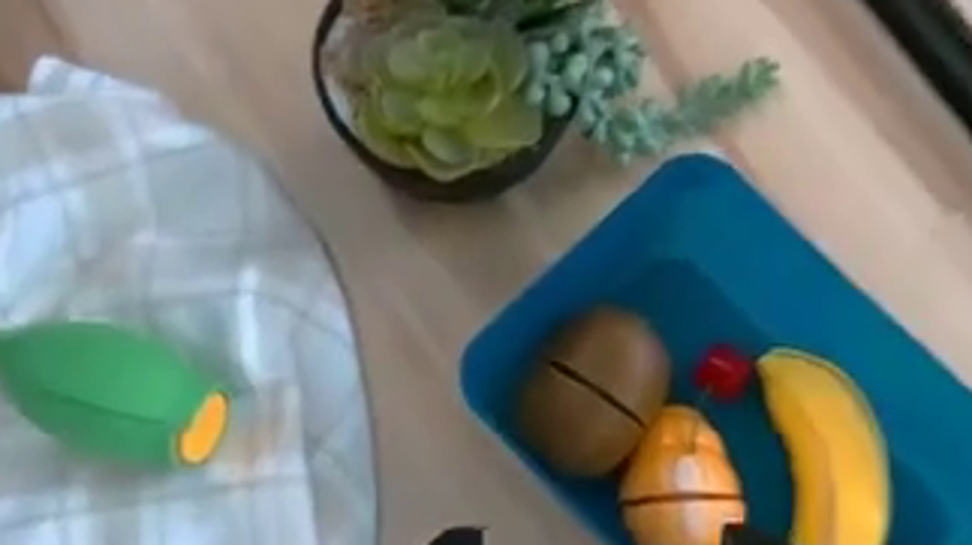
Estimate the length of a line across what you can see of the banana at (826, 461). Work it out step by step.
Actual size ≈ 3.6 cm
Edges: (788, 469), (886, 451)
Size in the image = sqrt((886 - 788)^2 + (469 - 451)^2) = 100 px
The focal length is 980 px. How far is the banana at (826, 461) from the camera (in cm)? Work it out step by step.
Depth = focal length * actual size / size in the image = 980 * 3.6 / 100 = 35.3 cm
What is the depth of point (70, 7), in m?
0.43
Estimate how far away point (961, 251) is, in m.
0.41
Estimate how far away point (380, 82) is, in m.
0.34
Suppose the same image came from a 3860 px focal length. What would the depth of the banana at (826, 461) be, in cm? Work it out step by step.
Depth = focal length * actual size / size in the image = 3860 * 3.6 / 100 = 139.0 cm
